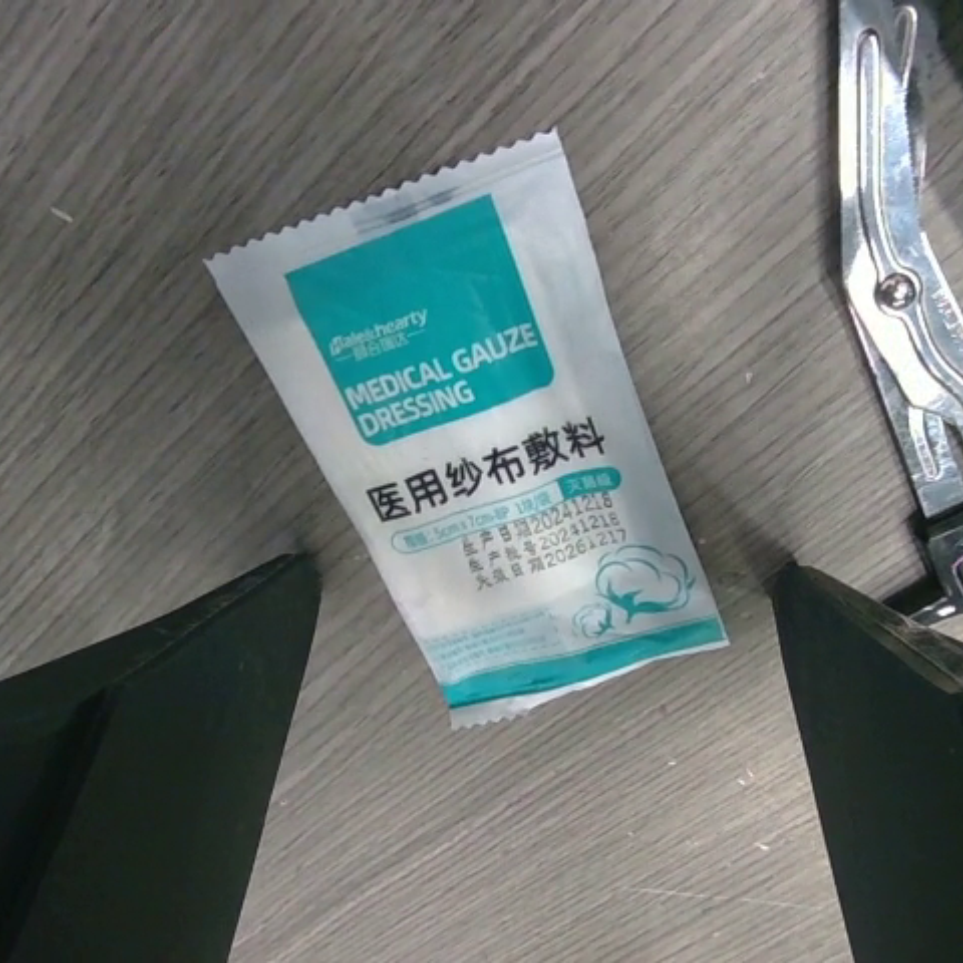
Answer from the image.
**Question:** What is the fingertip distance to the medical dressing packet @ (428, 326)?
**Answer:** approx 2.0 inches

